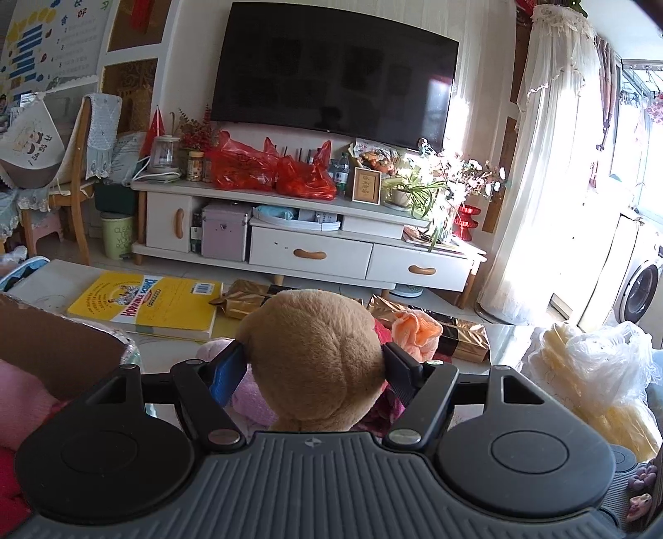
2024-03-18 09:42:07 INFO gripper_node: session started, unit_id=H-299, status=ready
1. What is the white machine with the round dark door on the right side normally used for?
Washing clothes
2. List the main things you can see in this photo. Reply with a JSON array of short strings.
["television", "TV stand", "red plastic bags", "potted plant", "picture frame", "yellow book", "brown plush toy", "cardboard box", "wooden chair", "white curtain", "washing machine", "clear plastic bag", "black gripper"]
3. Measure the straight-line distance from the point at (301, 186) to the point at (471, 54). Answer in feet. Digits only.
4.2
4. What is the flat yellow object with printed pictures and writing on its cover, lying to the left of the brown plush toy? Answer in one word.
Book
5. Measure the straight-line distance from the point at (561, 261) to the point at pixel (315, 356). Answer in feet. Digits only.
5.8
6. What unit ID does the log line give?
The unit ID in the log line is H-299.
